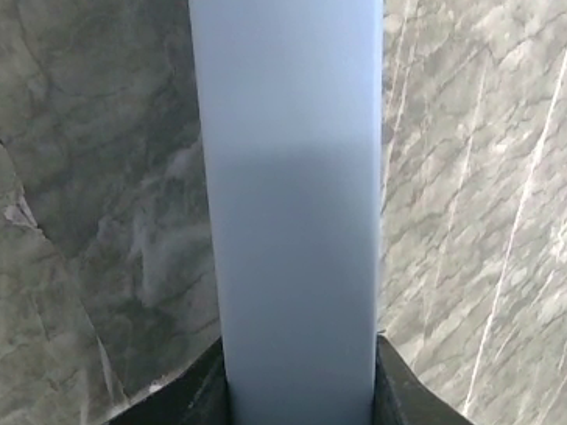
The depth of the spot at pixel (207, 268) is 14.7 centimetres.
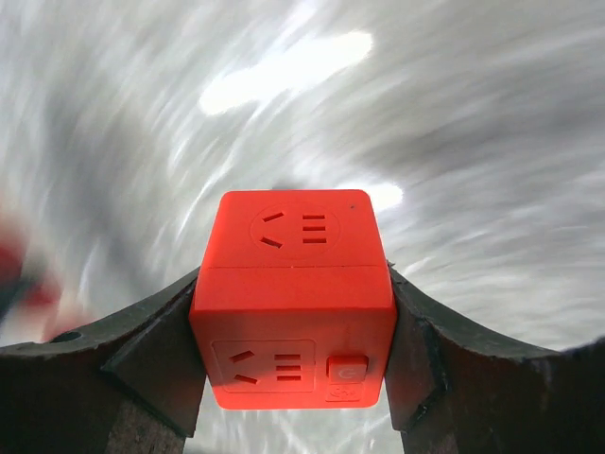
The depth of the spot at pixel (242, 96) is 24.3 centimetres.
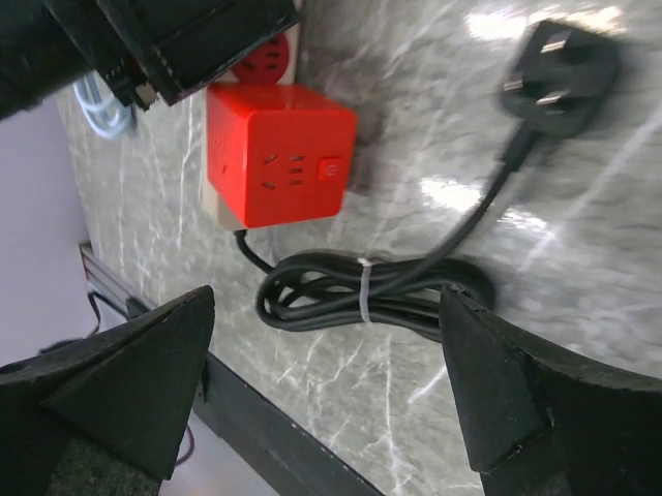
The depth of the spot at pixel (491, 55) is 17.1 centimetres.
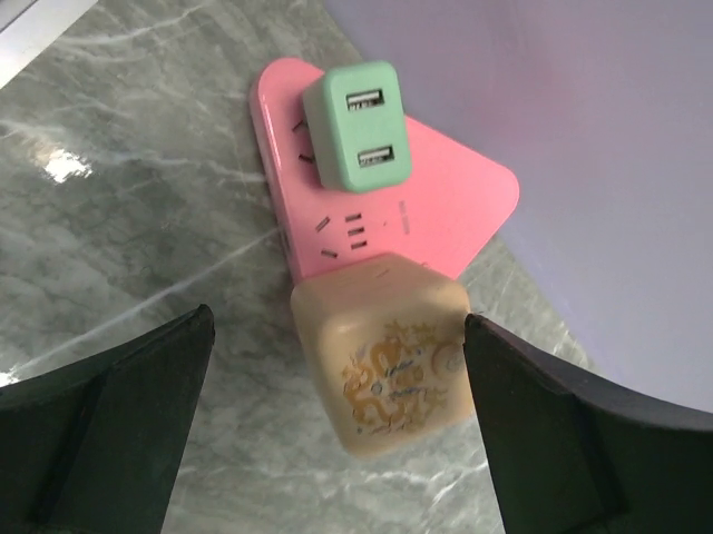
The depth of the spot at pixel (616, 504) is 6.5 centimetres.
